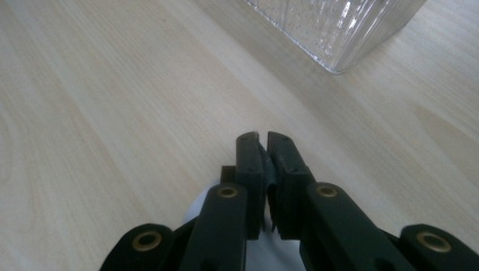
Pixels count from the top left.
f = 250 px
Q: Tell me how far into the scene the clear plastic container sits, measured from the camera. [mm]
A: It's 123 mm away.
